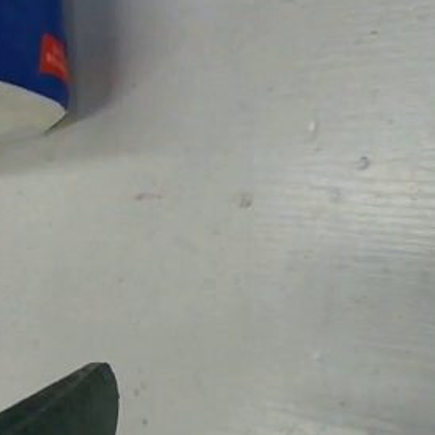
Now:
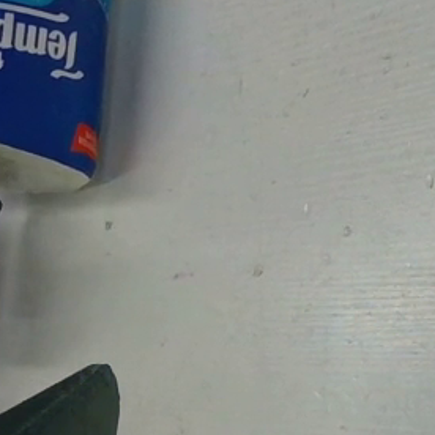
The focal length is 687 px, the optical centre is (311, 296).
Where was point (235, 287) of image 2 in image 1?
[215, 219]
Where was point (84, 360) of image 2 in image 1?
[23, 288]
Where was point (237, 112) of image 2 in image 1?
out of view
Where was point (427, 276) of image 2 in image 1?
out of view
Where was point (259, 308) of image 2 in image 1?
[245, 248]
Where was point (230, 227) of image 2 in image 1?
[212, 142]
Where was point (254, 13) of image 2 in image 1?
out of view
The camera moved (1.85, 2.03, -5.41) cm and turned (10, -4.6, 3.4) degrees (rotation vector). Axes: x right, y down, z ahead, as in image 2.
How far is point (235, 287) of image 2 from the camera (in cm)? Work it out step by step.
Match in image 1: (215, 219)
Lens distortion: small
Corrected for the turn = (215, 219) rotated by (-10, 4.6, -3.4) degrees = (270, 344)
Shift in y = 344 - 287 = 57 px
Pixels from centre = 344 - 296 = 48 px
Depth = (focal length * move down - pixels from centre * move ahead) / shift = (687 * 2.03 - 48 * (-5.41)) / 57 = (1394.61 - (-259.68)) / 57 = 1654.29 / 57 = 29.0 cm
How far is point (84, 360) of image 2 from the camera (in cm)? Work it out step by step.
Match in image 1: (23, 288)
Lens distortion: small
Corrected for the turn = (23, 288) rotated by (-10, 4.6, -3.4) degrees = (86, 423)
Shift in y = 423 - 360 = 63 px
Pixels from centre = 423 - 296 = 127 px
Depth = (focal length * move down - pixels from centre * move ahead) / shift = (687 * 2.03 - 127 * (-5.41)) / 63 = (1394.61 - (-687.07)) / 63 = 2081.68 / 63 = 33.0 cm
